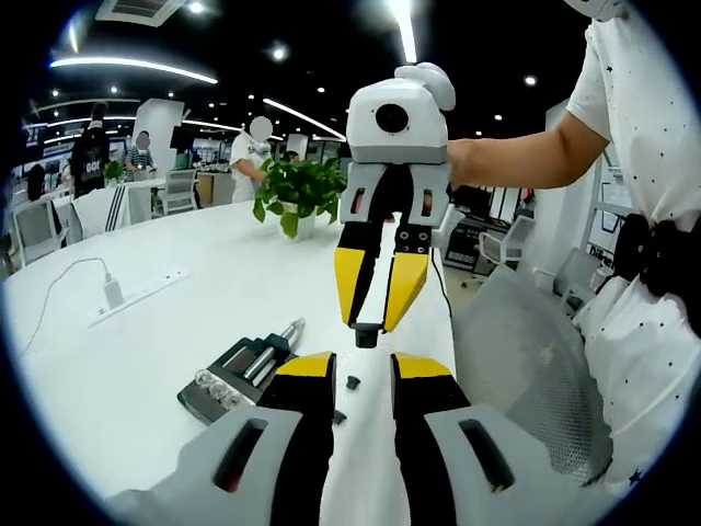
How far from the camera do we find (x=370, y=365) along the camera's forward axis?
0.32 metres

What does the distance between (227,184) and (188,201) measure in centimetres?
179.0

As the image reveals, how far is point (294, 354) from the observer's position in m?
0.28

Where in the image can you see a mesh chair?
[526,362]

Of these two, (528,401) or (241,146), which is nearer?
(528,401)

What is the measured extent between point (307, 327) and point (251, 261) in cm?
30.1

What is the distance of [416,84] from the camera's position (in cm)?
12.7

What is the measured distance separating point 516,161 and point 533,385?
279mm

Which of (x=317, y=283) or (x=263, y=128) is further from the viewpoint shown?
(x=263, y=128)

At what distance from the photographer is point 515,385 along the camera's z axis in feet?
0.71

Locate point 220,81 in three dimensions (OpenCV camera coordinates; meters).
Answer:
(-2.794, -3.528, 3.039)

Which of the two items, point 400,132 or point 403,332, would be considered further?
point 403,332

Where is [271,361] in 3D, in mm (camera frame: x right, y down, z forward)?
(-110, 131, 254)

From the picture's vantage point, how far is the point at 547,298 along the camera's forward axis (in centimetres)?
26.5

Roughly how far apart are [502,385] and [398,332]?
0.700 feet

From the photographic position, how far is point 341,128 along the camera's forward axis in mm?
5306

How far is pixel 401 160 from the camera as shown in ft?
0.56

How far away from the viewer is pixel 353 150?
17.2 cm
